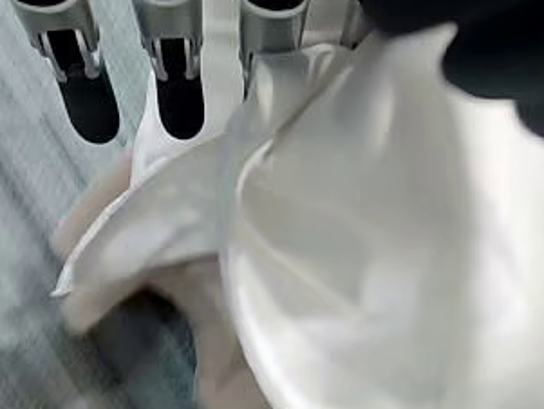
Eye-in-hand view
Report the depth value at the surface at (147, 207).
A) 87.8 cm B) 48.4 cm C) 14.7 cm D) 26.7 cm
D
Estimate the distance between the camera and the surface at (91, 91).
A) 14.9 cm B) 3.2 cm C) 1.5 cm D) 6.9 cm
A
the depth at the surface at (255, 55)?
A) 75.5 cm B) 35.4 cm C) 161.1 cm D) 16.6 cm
D
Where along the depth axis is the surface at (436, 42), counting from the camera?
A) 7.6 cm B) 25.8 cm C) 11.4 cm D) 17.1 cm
D
